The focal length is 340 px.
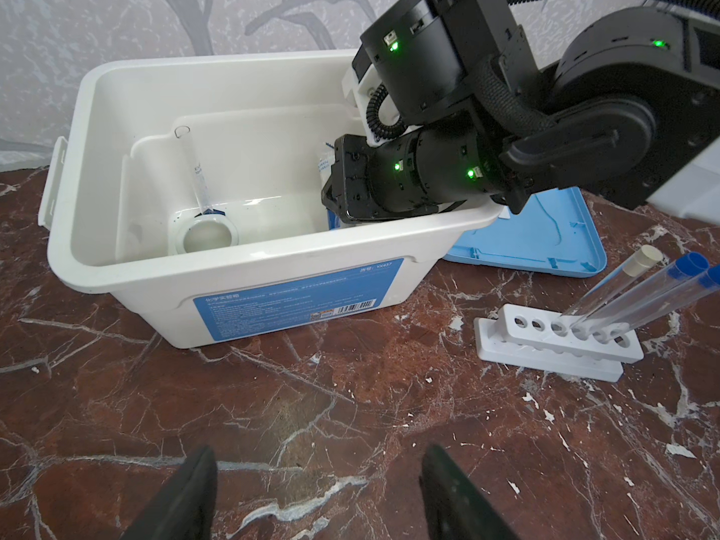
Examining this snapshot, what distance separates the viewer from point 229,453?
301mm

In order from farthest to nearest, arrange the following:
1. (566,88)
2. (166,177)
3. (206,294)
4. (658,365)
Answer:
(658,365) → (166,177) → (206,294) → (566,88)

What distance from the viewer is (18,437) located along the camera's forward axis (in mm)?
270

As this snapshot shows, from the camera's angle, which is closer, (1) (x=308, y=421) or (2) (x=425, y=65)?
(2) (x=425, y=65)

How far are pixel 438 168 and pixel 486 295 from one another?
0.255 m

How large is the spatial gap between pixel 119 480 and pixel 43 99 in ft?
1.504

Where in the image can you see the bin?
[205,284]

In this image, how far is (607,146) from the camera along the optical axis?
16.7 centimetres

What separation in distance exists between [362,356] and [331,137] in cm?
25.3

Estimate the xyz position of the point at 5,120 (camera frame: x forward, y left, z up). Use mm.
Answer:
(401, 478, 189)

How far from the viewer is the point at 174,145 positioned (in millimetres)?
359

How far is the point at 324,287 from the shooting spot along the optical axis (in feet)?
0.989

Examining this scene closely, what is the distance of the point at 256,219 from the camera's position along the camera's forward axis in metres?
0.438

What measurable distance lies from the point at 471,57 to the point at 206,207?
355 millimetres

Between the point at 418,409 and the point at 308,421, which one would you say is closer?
the point at 308,421

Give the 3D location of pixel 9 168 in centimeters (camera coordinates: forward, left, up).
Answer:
(43.2, 50.8, 13.8)

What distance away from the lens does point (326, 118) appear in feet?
1.326

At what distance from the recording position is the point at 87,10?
1.189 ft
